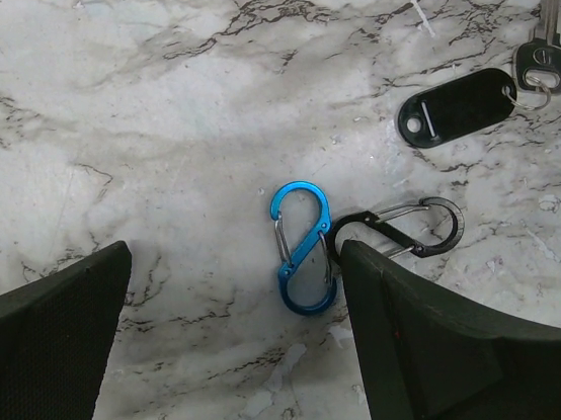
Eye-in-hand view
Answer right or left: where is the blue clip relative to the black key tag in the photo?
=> left
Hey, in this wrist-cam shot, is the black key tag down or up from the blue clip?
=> up
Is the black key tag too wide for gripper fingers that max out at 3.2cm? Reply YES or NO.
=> NO
